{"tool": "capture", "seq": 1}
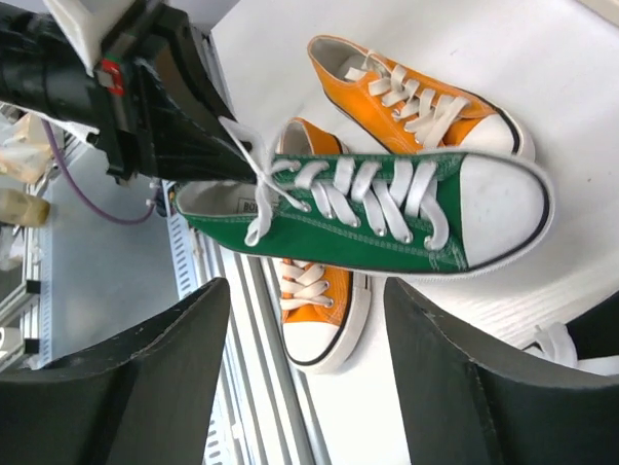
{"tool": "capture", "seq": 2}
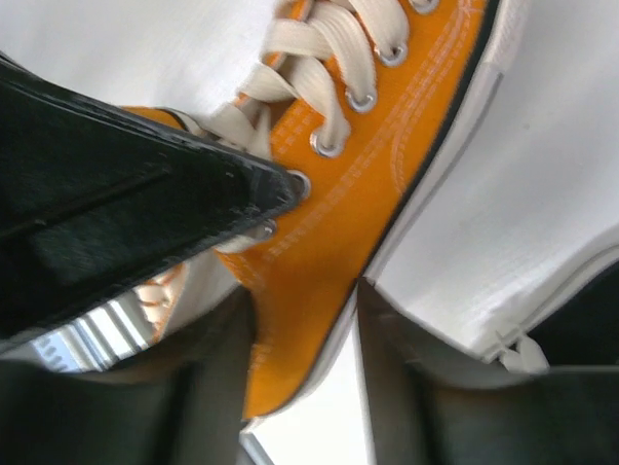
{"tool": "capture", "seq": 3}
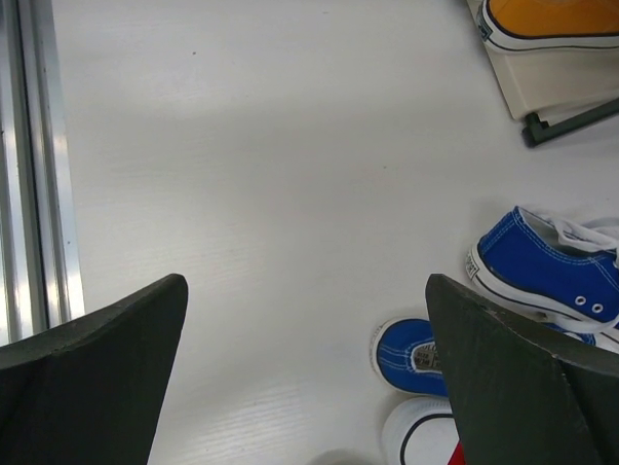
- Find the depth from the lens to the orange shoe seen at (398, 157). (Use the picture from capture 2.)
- 130 millimeters.
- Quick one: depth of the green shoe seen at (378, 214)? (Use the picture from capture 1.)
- 257 millimeters.
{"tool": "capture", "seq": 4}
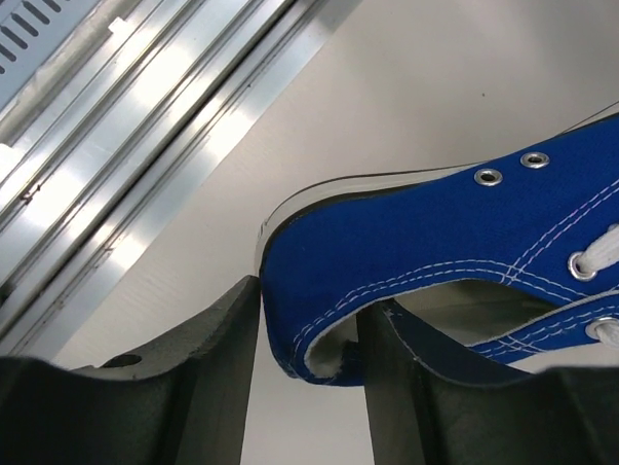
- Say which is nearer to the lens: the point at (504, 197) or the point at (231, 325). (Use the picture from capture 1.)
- The point at (504, 197).
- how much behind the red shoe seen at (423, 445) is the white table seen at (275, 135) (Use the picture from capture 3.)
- 79 millimeters.
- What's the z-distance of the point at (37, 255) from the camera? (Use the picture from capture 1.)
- 832 millimeters.
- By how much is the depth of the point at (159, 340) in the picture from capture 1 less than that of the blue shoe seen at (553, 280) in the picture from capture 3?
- 249 millimeters.
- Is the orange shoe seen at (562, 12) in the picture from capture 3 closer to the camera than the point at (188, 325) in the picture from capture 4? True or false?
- False.
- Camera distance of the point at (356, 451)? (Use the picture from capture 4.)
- 369 millimeters.
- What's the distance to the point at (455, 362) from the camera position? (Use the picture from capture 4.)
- 75 millimeters.
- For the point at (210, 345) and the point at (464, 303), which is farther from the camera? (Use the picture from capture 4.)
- The point at (464, 303).
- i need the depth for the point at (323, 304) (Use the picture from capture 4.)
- 134 millimeters.
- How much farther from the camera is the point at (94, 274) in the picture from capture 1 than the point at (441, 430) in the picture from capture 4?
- 638 millimeters.
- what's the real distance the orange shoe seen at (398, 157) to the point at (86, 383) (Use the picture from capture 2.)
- 111 millimeters.
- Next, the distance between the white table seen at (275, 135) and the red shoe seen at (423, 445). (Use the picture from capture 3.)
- 308 millimeters.
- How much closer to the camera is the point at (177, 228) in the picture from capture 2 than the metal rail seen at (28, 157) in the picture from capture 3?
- 262 millimeters.
